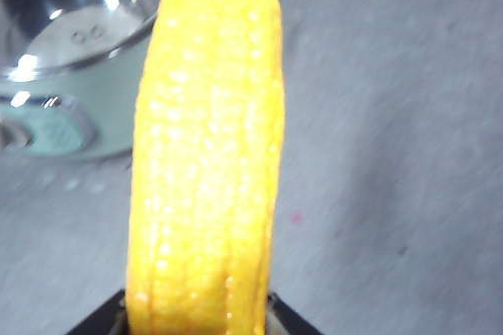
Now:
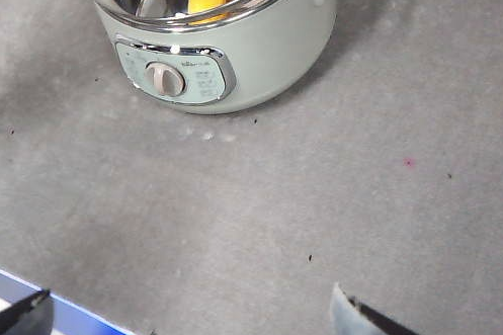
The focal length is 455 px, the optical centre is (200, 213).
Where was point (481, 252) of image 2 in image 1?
[369, 323]
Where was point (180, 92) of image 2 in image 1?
[26, 144]
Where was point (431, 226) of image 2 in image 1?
[319, 294]
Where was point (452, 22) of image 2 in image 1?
[338, 55]
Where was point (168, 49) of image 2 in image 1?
[3, 96]
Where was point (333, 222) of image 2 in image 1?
hidden
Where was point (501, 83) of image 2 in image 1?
[386, 128]
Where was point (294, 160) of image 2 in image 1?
hidden
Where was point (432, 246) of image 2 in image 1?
[321, 318]
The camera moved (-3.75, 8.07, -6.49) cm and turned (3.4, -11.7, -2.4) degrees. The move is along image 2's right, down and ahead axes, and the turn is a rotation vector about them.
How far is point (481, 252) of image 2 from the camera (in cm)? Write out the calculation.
In image 1: (369, 323)
Lens distortion: small
With the camera's turn undone = (369, 323) rotated by (-3.4, 11.7, 2.4) degrees = (483, 376)
Parallax in y = 376 - 252 = 124 px
Pixels from centre = 376 - 213 = 163 px
Depth = (focal length * move down - pixels from centre * move ahead) / parallax = (455 * 8.07 - 163 * (-6.49)) / 124 = (3671.85 - (-1057.87)) / 124 = 4729.72 / 124 = 38.1 cm
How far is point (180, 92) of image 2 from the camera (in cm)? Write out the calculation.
In image 1: (26, 144)
Lens distortion: small
With the camera's turn undone = (26, 144) rotated by (-3.4, 11.7, 2.4) degrees = (129, 169)
Parallax in y = 169 - 92 = 77 px
Pixels from centre = 169 - 213 = -44 px
Depth = (focal length * move down - pixels from centre * move ahead) / parallax = (455 * 8.07 - (-44) * (-6.49)) / 77 = (3671.85 - 285.56) / 77 = 3386.29 / 77 = 44.0 cm
